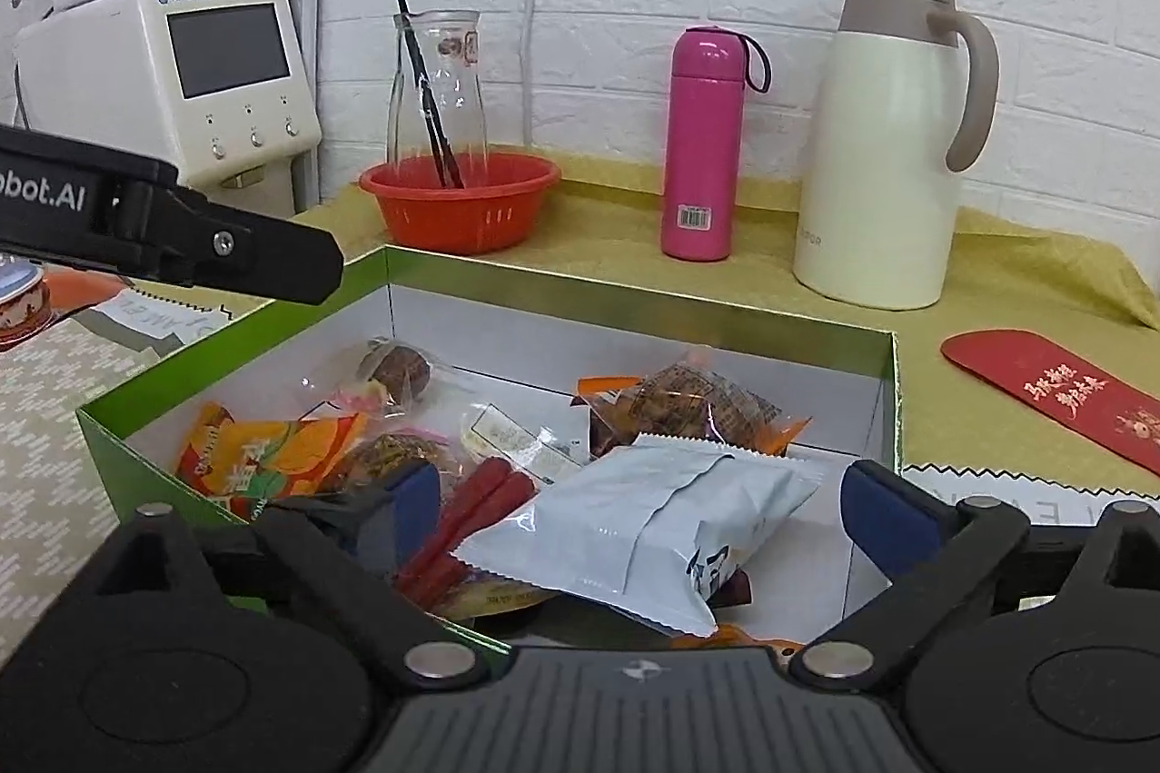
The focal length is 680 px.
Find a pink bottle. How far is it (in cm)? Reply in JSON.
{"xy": [703, 143], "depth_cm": 55.6}
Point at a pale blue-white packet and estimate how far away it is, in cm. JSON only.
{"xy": [642, 529], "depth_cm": 18.0}
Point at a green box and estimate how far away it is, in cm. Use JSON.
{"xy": [642, 302], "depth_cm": 32.4}
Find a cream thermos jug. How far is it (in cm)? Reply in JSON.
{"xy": [893, 143], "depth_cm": 46.8}
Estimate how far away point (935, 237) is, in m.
0.49
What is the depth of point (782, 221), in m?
0.62
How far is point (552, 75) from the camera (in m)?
0.65
